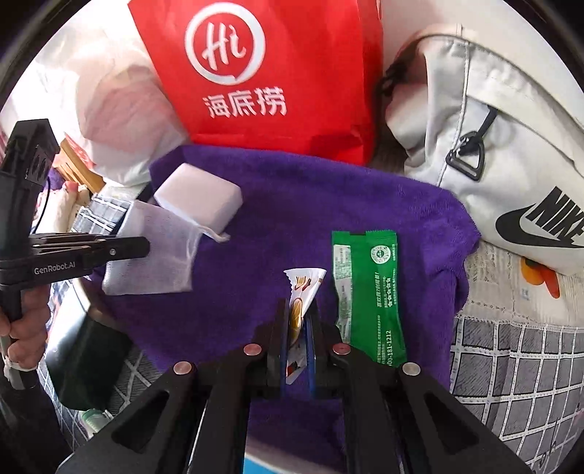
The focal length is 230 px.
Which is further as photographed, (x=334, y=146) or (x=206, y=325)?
(x=334, y=146)

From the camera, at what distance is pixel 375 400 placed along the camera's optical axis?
4.9cm

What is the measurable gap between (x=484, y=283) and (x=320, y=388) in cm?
18.3

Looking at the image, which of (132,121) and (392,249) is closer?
(392,249)

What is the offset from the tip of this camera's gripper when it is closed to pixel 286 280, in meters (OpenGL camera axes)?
(-0.009, 0.011, -0.044)

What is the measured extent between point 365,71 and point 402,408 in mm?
194

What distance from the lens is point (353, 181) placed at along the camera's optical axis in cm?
18.7

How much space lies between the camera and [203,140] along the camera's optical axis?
246mm

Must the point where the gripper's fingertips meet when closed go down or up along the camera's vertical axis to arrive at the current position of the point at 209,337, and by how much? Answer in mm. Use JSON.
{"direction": "down", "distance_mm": 34}

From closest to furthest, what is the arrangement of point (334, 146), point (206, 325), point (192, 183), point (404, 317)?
point (404, 317), point (206, 325), point (334, 146), point (192, 183)

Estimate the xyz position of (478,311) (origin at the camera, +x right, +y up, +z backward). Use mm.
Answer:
(151, -53, -136)

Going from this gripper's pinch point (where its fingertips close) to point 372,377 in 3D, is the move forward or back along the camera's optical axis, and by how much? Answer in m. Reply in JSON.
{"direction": "back", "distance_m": 0.071}

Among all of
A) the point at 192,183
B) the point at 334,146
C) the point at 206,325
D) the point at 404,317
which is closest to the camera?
the point at 404,317

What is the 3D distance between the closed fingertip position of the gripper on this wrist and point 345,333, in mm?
41

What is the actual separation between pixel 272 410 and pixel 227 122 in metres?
0.262

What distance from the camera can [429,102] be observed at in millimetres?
127

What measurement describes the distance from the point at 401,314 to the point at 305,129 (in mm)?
171

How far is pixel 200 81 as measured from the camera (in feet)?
0.538

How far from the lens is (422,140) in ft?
0.522

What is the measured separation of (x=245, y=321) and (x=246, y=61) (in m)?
0.211

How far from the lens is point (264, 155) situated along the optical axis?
0.213 m

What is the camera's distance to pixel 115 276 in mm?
150

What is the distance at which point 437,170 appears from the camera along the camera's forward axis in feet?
0.505

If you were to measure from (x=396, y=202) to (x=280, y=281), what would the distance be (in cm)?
11.7

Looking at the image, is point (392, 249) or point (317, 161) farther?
point (317, 161)

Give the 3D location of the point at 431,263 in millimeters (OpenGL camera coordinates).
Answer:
(101, -12, -147)

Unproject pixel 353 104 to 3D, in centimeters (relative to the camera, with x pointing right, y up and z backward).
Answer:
(4.4, 11.3, -14.6)
